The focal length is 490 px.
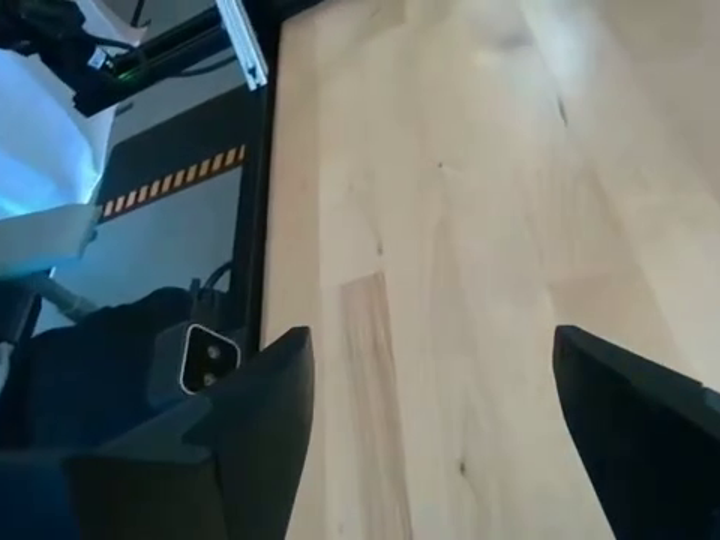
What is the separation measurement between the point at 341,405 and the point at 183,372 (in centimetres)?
8.9

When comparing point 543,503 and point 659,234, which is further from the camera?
point 659,234

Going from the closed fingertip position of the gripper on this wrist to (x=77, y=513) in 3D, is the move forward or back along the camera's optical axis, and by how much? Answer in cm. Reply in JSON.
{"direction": "back", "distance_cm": 7.1}

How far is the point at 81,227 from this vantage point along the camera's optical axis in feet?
2.285

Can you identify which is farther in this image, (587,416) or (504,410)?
(504,410)

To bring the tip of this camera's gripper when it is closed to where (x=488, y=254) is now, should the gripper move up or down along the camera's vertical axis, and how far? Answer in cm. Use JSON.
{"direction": "up", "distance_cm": 2.8}

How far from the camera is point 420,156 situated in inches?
13.69

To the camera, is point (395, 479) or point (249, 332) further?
point (249, 332)

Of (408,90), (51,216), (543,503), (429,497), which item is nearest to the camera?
(543,503)

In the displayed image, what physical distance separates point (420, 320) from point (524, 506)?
110 mm

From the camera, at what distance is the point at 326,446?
27.0 cm

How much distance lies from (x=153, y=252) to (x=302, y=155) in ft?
4.526

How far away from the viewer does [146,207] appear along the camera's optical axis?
1804 millimetres

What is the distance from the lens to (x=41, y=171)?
222.2 centimetres

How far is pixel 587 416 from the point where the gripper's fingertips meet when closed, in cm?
3.3

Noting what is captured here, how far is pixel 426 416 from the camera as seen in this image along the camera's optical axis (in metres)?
0.253

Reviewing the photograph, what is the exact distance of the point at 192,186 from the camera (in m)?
1.751

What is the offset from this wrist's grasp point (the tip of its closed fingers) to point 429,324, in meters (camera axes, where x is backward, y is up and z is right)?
(-0.170, -0.013, 0.023)

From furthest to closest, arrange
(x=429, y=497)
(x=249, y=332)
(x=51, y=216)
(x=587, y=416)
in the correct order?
1. (x=51, y=216)
2. (x=249, y=332)
3. (x=429, y=497)
4. (x=587, y=416)

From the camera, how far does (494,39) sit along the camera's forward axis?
377 millimetres

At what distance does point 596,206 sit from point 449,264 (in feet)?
0.295

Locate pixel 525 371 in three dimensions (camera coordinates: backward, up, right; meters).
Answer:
(-0.241, -0.051, 0.084)

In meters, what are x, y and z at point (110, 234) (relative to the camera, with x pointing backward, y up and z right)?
(-1.808, 0.127, -0.895)

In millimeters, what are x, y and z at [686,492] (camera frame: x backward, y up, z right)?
(-64, -31, 45)

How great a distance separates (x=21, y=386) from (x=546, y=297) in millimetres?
711

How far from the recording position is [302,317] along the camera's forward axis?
323mm

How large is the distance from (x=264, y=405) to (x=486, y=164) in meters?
0.280
